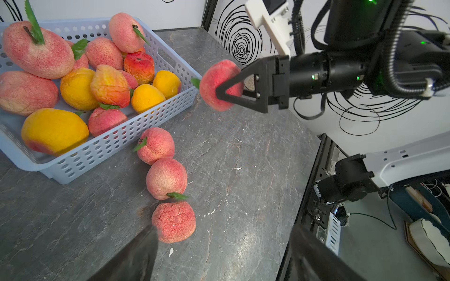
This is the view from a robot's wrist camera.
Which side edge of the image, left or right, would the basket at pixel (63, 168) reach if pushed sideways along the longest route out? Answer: Right
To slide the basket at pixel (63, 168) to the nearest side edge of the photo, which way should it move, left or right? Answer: Left
